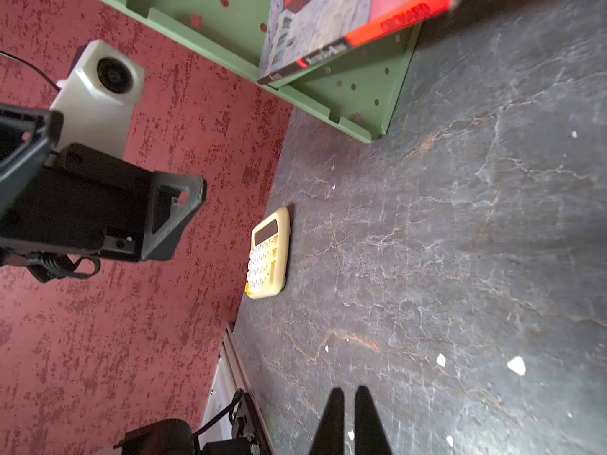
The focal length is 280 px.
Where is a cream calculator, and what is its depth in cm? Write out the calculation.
Pixel: (269, 256)
Edges: (264, 297), (273, 213)
Apparent span = sqrt((273 - 264)^2 + (297 - 213)^2) = 84 px
True span ≈ 12.6 cm
Depth = focal length * true span / apparent span = 280 * 12.6 / 84 = 42.0 cm
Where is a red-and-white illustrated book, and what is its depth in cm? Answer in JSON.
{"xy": [339, 34], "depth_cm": 10.6}
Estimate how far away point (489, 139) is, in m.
0.193
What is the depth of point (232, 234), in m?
0.602
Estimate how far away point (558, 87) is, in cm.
16.3
